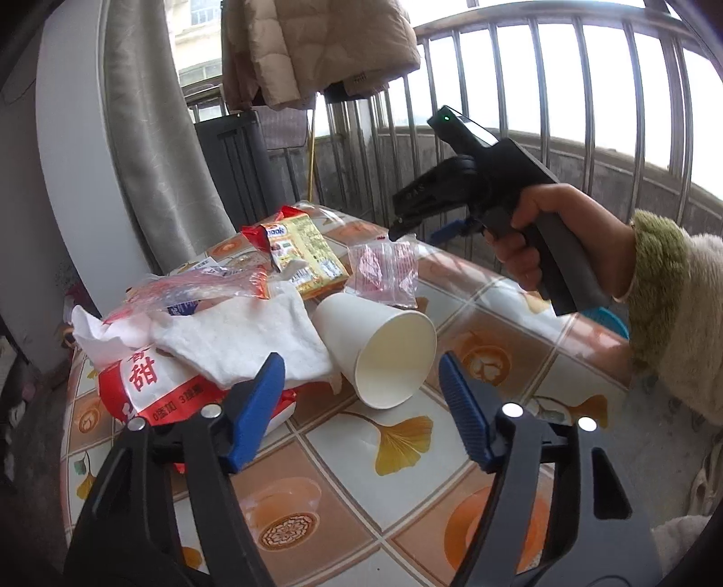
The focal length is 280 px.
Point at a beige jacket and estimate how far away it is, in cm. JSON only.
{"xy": [284, 58], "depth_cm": 62.8}
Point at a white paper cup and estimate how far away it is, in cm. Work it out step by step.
Pixel: (382, 347)
Edge pixels: (339, 367), (420, 312)
Size in pixels = sqrt((420 - 339)**2 + (367 - 312)**2) = 98 px
True size ~ 6.2 cm
Distance from the camera = focal length * true size / size in pixels = 280 * 6.2 / 98 = 17.7 cm
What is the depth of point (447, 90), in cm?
80.4
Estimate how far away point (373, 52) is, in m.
0.567
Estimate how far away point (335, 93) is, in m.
0.838
